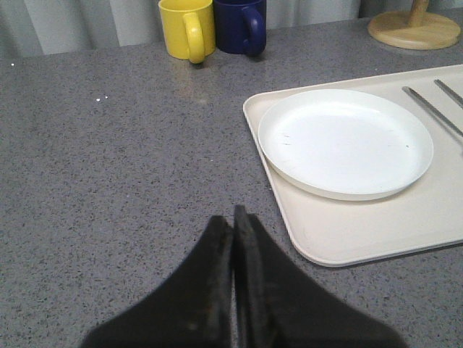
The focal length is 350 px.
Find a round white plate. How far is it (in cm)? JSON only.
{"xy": [343, 144], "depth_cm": 40.6}
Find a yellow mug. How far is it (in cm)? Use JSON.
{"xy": [189, 28], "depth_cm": 53.3}
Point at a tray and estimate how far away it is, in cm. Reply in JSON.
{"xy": [336, 233], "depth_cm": 31.8}
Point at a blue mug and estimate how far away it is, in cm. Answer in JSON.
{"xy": [239, 18], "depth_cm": 55.7}
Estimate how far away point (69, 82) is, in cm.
55.6
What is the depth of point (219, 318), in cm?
6.6
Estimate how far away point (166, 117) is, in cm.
47.1
